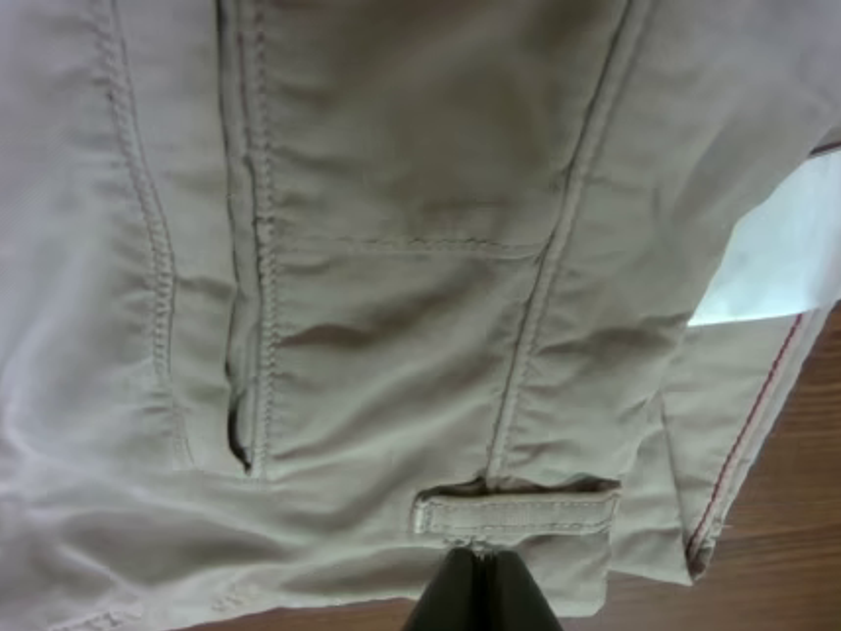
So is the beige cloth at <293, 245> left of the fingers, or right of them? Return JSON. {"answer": "left"}
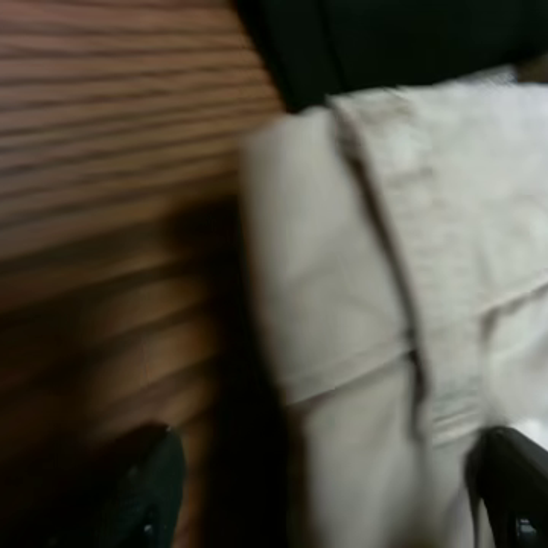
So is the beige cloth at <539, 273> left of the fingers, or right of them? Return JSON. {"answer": "right"}
